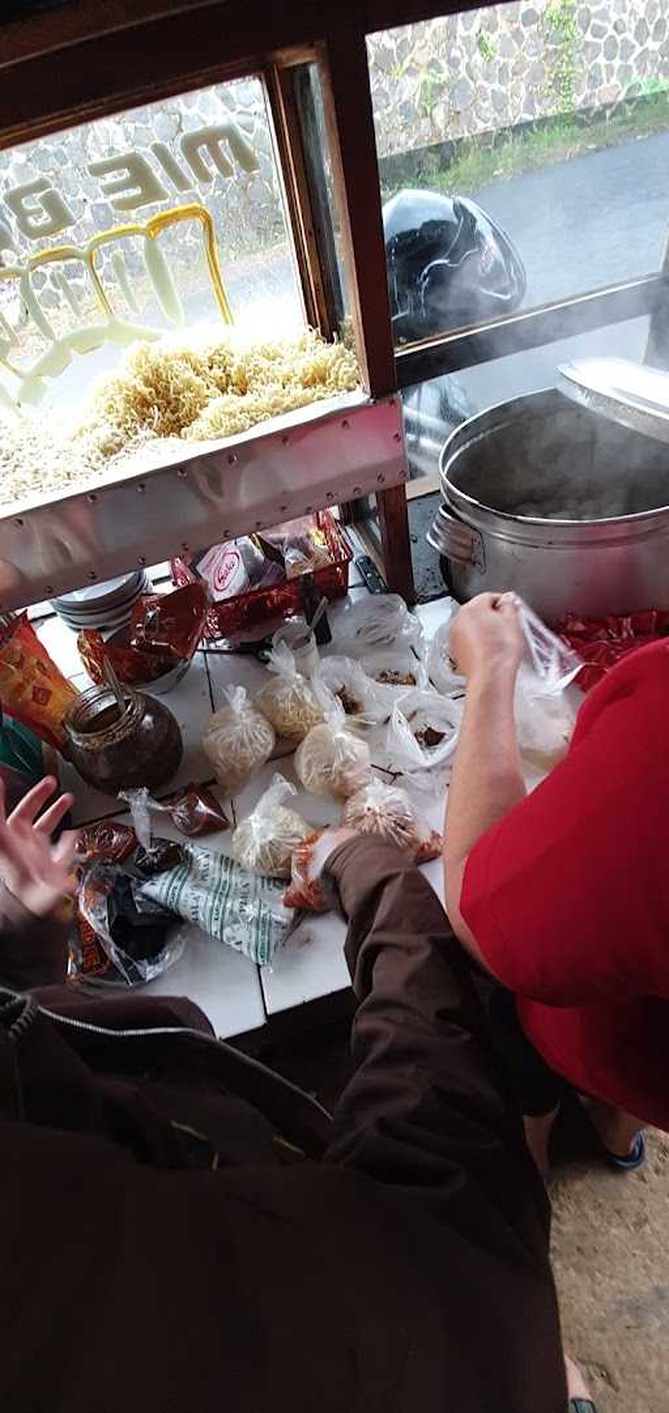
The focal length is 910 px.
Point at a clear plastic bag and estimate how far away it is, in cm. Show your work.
Pixel: (544, 693)
Edge pixels: (522, 599), (546, 769)
Apparent size = sqrt((546 - 522)**2 + (769 - 599)**2) = 172 px
Real size ~ 20.9 cm
Distance = focal length * real size / apparent size = 910 * 20.9 / 172 = 110.6 cm
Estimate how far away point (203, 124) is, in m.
0.998
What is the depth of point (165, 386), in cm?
110.0
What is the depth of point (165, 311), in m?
1.088
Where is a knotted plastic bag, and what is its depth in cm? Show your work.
Pixel: (238, 740)
Edge pixels: (231, 792), (243, 686)
Apparent size = sqrt((243 - 231)**2 + (792 - 686)**2) = 107 px
Real size ~ 13.4 cm
Distance = focal length * real size / apparent size = 910 * 13.4 / 107 = 114.0 cm
